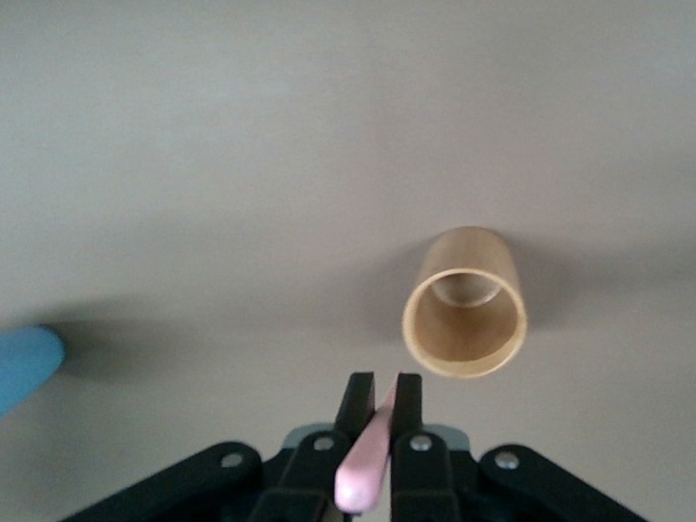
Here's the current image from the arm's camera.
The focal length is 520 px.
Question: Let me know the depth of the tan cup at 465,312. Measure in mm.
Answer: About 453 mm from the camera.

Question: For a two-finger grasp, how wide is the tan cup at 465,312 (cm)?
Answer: About 8.2 cm, judging by the image.

